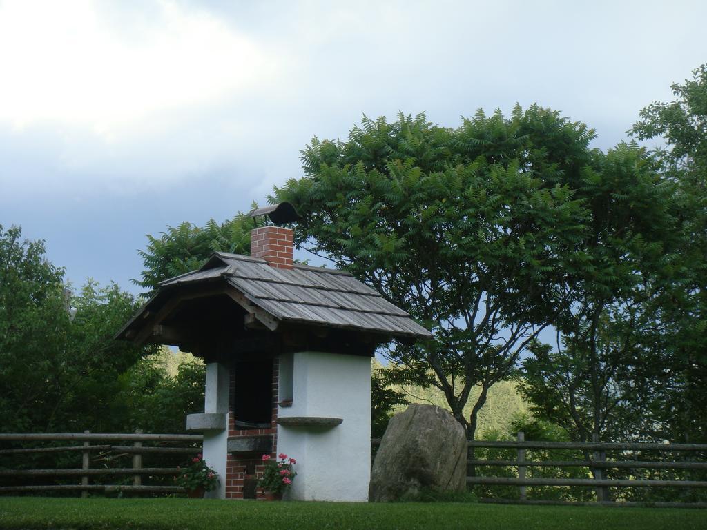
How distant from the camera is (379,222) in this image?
19453 millimetres

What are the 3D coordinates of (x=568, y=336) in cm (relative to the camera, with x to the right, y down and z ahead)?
(573, 190, 2209)

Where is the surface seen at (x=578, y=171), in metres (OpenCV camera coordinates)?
(5.70, -2.37, 21.02)

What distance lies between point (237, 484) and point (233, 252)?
8004 millimetres

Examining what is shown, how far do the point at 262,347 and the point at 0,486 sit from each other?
715cm

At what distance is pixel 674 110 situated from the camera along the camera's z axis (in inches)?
1041

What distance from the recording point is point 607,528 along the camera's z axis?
9.98 meters

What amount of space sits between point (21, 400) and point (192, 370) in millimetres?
5159

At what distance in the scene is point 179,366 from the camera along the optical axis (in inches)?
942

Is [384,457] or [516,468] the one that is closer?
[384,457]

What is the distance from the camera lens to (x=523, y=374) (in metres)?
20.7

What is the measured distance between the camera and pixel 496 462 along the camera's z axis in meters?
17.8

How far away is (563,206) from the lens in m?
18.6

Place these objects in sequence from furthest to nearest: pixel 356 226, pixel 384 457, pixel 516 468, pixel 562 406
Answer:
pixel 516 468 > pixel 562 406 > pixel 356 226 > pixel 384 457

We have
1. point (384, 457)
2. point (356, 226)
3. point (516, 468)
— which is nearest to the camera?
point (384, 457)

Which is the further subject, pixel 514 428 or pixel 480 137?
pixel 514 428

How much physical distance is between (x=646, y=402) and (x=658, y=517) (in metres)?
11.5

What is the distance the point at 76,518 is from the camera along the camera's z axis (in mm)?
10086

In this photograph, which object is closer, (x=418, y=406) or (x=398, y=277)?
(x=418, y=406)

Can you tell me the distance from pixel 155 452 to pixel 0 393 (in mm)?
3789

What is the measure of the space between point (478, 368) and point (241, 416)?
7517 millimetres

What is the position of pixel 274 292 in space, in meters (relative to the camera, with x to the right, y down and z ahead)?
(-1.34, 0.46, 14.05)

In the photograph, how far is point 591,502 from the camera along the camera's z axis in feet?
54.9
